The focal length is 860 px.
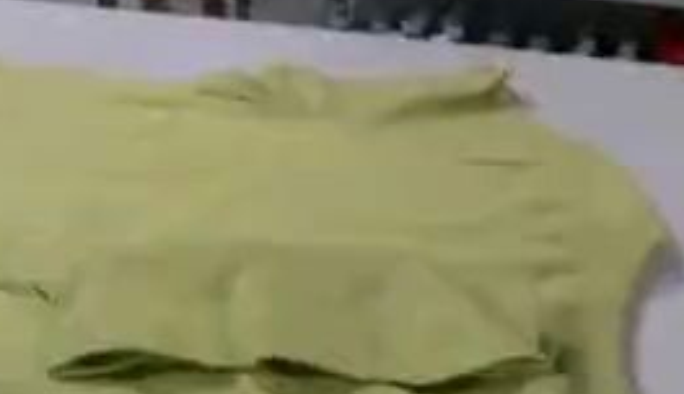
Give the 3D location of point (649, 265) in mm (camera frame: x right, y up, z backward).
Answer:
(122, -27, -328)

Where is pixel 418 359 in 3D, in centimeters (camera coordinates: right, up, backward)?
(2.4, -5.0, -26.4)

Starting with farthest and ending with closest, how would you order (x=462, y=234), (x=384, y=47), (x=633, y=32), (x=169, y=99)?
(x=633, y=32) → (x=384, y=47) → (x=169, y=99) → (x=462, y=234)

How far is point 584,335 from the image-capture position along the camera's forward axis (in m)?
0.28

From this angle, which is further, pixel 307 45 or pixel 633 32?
pixel 633 32

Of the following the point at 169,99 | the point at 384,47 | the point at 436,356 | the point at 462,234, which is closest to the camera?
the point at 436,356

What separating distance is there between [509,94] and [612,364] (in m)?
0.28

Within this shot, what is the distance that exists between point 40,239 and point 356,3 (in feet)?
4.28

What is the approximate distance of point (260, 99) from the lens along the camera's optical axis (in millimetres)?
498

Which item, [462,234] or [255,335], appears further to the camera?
[462,234]

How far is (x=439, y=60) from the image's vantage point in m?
0.58

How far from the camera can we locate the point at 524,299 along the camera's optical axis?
0.955ft

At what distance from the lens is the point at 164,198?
385mm

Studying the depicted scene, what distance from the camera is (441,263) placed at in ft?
1.02

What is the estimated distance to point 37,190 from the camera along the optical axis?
1.287 feet

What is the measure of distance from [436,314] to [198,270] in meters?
0.09

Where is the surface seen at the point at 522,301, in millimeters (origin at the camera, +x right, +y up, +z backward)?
(62, -36, -289)

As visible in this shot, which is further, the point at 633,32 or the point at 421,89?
the point at 633,32

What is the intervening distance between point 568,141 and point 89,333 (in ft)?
0.86

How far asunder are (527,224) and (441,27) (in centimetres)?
113.7

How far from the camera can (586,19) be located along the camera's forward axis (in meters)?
1.49

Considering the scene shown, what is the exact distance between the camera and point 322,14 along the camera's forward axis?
156.6 centimetres

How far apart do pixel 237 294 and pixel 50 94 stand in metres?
0.26
